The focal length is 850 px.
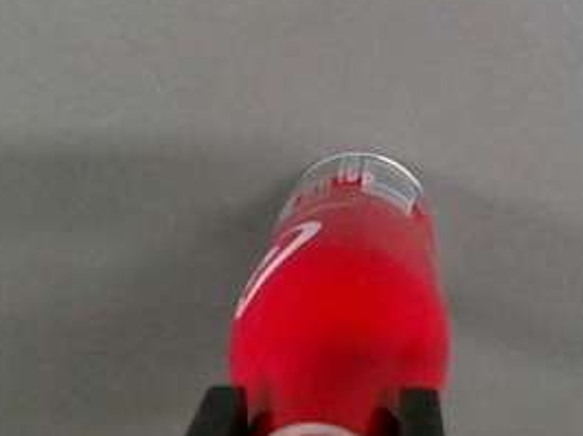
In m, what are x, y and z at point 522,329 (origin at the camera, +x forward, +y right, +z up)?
(0.299, 0.082, -0.040)

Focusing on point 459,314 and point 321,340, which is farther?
point 459,314

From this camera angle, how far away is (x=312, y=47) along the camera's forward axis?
0.28 m

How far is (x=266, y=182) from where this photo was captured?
0.960ft

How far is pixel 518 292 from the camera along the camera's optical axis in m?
0.30

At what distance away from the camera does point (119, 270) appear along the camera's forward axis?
1.002 feet

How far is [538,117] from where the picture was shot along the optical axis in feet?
0.92

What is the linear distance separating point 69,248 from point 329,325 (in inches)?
6.59

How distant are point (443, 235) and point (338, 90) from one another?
62 millimetres

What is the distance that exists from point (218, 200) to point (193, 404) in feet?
0.25

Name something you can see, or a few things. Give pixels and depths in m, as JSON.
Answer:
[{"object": "coke bottle", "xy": [334, 320], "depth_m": 0.162}]

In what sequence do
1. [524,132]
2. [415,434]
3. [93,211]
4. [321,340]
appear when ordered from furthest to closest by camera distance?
1. [93,211]
2. [524,132]
3. [321,340]
4. [415,434]

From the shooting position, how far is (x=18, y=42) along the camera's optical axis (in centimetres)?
28.7

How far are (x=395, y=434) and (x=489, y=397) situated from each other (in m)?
0.18

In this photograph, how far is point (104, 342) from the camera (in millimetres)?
314

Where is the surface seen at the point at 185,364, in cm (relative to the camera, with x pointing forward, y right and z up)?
(31.3, -3.7, -5.2)

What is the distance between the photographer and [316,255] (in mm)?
181
